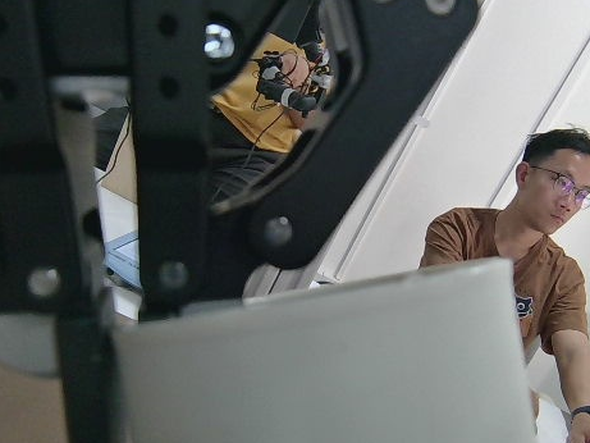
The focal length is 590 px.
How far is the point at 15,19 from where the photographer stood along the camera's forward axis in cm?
9.5

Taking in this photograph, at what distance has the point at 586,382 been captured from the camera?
1282 mm

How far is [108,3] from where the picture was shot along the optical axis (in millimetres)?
98

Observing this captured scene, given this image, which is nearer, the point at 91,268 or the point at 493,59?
the point at 91,268

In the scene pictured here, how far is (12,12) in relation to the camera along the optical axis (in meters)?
0.095

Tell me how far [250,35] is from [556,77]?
2464mm

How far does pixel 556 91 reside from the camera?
2.293m

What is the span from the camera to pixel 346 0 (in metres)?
0.103

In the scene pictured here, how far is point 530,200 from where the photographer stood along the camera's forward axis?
1493 mm

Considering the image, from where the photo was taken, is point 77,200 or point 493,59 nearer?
point 77,200

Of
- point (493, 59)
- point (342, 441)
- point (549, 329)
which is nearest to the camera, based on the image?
point (342, 441)

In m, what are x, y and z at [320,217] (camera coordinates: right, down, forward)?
(0.005, -0.001, 0.109)

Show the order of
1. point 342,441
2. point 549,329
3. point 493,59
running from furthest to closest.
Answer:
point 493,59, point 549,329, point 342,441

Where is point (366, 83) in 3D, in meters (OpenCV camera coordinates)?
(0.013, -0.024, 0.105)

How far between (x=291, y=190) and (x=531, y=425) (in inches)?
2.57

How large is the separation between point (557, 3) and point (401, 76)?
246.6 centimetres

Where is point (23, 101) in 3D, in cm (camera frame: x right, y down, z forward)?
(-4.3, -1.9, 9.8)

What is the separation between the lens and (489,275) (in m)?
0.109

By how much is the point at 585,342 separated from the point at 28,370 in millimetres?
1510

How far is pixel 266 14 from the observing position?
0.103 meters

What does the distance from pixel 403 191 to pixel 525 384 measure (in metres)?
2.401
